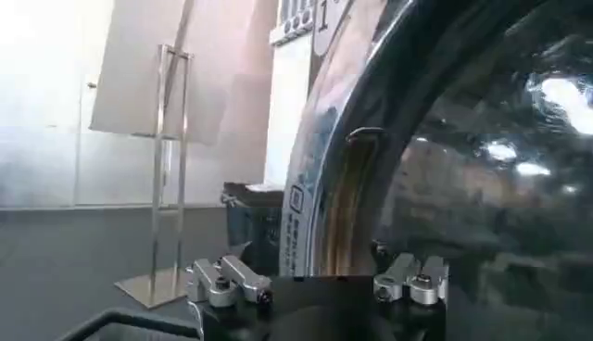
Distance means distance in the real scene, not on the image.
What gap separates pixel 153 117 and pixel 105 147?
176.1 centimetres

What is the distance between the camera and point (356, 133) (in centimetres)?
23.2

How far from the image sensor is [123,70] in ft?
3.793

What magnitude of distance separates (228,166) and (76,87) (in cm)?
146.5

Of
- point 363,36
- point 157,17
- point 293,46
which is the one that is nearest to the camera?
point 363,36

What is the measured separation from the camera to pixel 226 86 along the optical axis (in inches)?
59.98

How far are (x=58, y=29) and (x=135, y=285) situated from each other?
2.325m

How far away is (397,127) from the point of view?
236mm

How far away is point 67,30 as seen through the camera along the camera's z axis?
245.6 centimetres

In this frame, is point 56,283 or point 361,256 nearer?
point 361,256

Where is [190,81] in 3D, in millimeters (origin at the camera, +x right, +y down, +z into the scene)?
(-491, -426, 1366)

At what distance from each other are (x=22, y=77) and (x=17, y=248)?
146.8cm

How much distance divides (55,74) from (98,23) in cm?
55.5

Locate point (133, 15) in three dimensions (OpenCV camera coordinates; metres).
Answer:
(-0.614, -0.594, 1.120)

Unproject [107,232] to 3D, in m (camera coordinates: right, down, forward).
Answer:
(-1.353, 0.389, 2.131)

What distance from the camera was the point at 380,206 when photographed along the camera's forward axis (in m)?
0.268

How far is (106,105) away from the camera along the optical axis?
114.9 centimetres

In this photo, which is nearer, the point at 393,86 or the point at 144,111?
the point at 393,86

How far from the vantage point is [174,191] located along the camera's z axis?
292.3cm

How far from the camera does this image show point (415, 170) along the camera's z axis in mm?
258

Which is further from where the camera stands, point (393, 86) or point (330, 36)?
point (330, 36)

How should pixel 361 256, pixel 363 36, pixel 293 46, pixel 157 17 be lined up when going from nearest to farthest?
1. pixel 363 36
2. pixel 361 256
3. pixel 157 17
4. pixel 293 46

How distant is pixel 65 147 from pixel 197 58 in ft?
6.346
